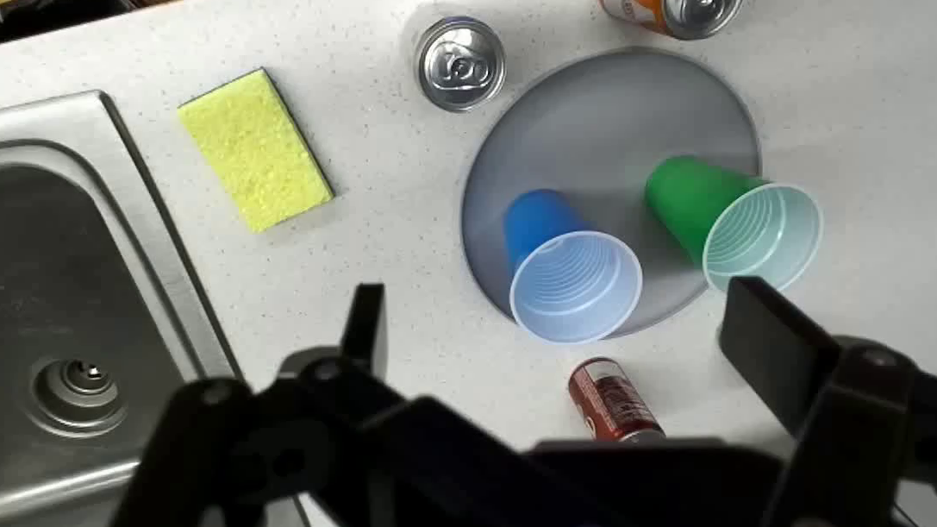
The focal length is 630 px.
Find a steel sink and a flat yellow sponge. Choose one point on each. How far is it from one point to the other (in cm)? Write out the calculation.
Steel sink: at (53, 122), depth ≈ 45.5 cm
Flat yellow sponge: at (257, 152), depth ≈ 46.7 cm
Gap across the image ≈ 14.4 cm
Depth gap = 46.7 − 45.5 = 1.2 cm
Distance = √(gap across the image² + depth gap²) = √(14.4² + 1.2²) = 14.4 cm
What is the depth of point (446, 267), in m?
0.552
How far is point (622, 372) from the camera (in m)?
0.622
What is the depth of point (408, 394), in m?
0.607
